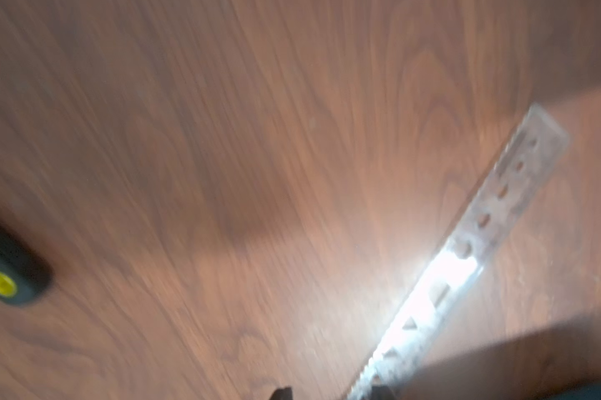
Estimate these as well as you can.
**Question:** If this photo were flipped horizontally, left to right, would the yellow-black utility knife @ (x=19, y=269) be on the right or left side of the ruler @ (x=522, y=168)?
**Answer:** Right.

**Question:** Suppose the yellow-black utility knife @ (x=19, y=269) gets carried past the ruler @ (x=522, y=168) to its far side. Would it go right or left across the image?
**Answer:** Right.

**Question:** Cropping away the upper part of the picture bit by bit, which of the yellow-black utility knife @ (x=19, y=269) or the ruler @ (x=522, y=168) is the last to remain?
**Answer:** The yellow-black utility knife.

